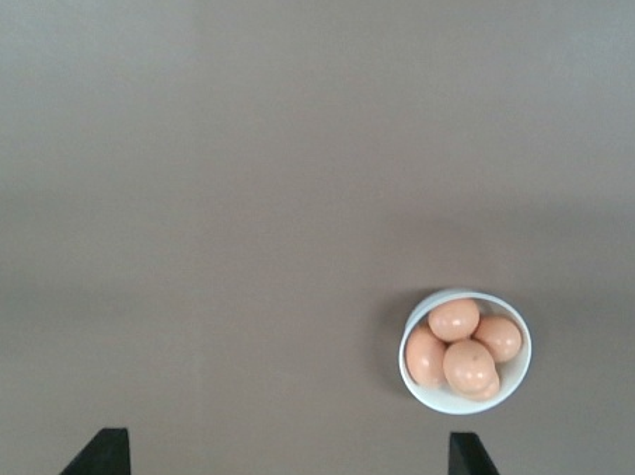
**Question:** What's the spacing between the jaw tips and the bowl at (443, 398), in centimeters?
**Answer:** about 36.0 centimeters

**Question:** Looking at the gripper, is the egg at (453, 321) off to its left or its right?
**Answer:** right

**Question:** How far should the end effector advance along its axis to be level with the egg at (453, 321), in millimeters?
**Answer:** about 303 millimeters

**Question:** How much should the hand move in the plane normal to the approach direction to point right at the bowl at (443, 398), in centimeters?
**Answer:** 11.8 centimeters to the right, 11.8 centimeters down

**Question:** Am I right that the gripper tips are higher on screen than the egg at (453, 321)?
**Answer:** no

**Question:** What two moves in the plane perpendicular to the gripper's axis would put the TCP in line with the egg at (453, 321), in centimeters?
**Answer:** 12.1 centimeters to the right, 4.1 centimeters down

